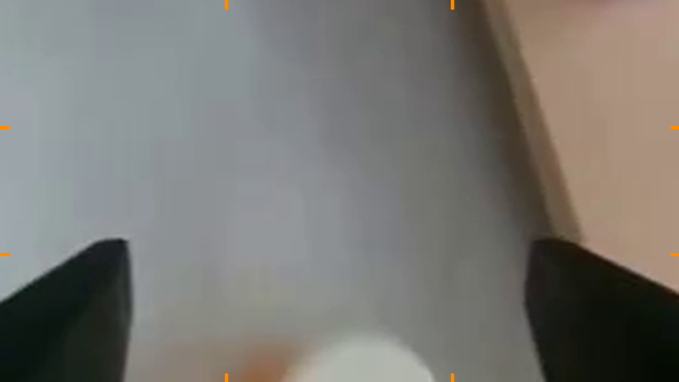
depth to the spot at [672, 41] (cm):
29
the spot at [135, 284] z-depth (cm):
26
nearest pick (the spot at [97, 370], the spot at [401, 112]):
spot at [97, 370]
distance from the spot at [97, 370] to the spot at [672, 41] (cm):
25
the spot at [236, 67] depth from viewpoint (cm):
29
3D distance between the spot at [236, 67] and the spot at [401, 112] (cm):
6
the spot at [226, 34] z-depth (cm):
29
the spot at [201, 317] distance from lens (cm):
27
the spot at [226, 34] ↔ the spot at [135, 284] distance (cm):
9
